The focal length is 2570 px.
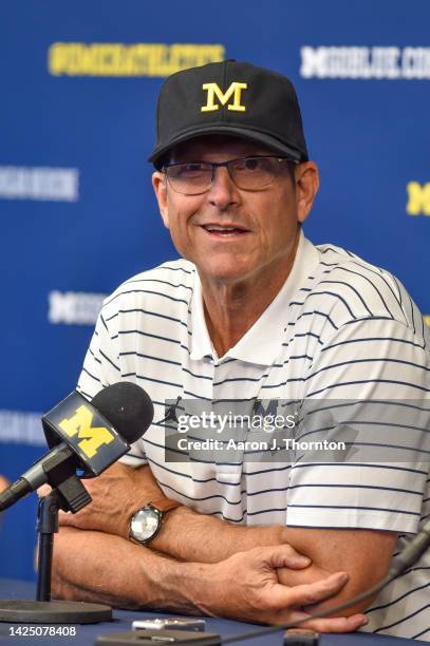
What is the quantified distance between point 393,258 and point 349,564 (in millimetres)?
1780

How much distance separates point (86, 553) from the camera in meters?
5.21

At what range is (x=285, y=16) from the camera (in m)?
6.39

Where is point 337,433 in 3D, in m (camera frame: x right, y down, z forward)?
(0.22, 0.20, 4.71)

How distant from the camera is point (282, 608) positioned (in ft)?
15.0

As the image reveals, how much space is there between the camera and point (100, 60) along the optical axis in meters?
7.00

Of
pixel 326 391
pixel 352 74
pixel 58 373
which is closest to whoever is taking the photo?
pixel 326 391

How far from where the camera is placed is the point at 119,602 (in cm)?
508

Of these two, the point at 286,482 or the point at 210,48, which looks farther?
the point at 210,48

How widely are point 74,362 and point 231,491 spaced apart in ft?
7.15

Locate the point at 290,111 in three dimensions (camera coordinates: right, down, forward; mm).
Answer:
(151, -428, 5191)

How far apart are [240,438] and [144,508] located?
0.26 m

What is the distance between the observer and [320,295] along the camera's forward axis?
5.11 meters

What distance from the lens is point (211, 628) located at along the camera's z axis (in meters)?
4.52

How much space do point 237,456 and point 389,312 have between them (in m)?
0.46

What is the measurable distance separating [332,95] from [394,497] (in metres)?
1.87

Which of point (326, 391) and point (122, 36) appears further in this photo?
point (122, 36)

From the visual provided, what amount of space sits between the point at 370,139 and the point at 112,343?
3.13 ft

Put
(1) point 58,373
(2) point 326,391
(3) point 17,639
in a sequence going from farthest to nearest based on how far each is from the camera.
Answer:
1. (1) point 58,373
2. (2) point 326,391
3. (3) point 17,639

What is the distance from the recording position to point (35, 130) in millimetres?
7254

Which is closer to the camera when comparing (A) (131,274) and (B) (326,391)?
(B) (326,391)

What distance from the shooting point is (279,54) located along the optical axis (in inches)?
252

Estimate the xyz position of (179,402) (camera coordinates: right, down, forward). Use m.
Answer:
(-0.08, 0.17, 5.37)
